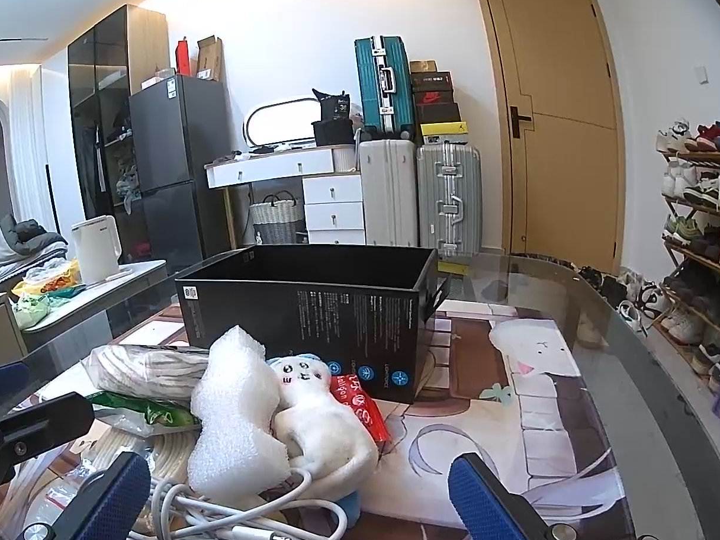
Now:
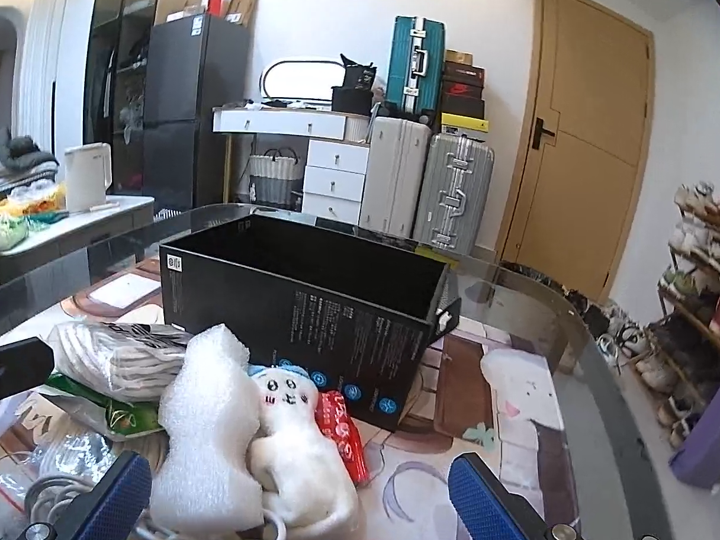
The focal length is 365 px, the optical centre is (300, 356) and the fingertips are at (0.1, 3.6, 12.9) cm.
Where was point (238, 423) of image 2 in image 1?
[260, 396]
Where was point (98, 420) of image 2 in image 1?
[138, 425]
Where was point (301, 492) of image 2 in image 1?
[321, 445]
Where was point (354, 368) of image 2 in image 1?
[362, 350]
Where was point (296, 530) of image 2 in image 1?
[322, 480]
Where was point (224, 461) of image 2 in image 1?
[248, 423]
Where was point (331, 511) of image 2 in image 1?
[351, 456]
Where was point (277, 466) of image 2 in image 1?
[299, 428]
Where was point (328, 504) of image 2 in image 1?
[348, 451]
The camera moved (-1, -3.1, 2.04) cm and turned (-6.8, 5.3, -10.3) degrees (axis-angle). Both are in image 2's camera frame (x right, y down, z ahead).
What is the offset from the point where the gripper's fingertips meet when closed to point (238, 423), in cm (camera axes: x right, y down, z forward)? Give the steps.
Same point in image 1: (260, 396)
Lens distortion: small
Corrected for the turn = (260, 396) rotated by (6.8, -5.3, 10.3) degrees = (223, 342)
Disparity in y = 342 - 423 = -81 px
Pixels from centre = 342 - 356 = -14 px
Depth = (focal length × move down - pixels from centre × move ahead) / disparity = (365 × (-3.1) - (-14) × 2.04) / (-81) = (-1131.5 - (-28.56)) / (-81) = -1102.94 / (-81) = 13.6 cm
Right of the camera = (x - centre x) × depth / focal length = (238 - 300) × 13.6 / 365 = -2.3 cm
Down from the camera = (y - centre y) × depth / focal length = (423 - 356) × 13.6 / 365 = 2.5 cm
Offset = (right, down, depth) - fingertips = (-2.3, 2.5, 13.6) - (0.1, 3.6, 12.9) = (-2.4, -1.1, 0.7) cm
Between the fingers? maybe
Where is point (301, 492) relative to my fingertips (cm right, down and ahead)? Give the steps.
Same point in image 1: (321, 445)
Lens distortion: small
Corrected for the turn = (321, 445) rotated by (6.8, -5.3, 10.3) degrees = (275, 400)
Disparity in y = 400 - 492 = -92 px
Pixels from centre = 400 - 356 = 44 px
Depth = (focal length × move down - pixels from centre × move ahead) / disparity = (365 × (-3.1) - 44 × 2.04) / (-92) = (-1131.5 - 89.76) / (-92) = -1221.26 / (-92) = 13.3 cm
Right of the camera ≈ 0.0 cm
Down from the camera ≈ 5.2 cm
Offset = (right, down, depth) - fingertips = (0.0, 5.2, 13.3) - (0.1, 3.6, 12.9) = (-0.1, 1.6, 0.4) cm
Between the fingers? maybe
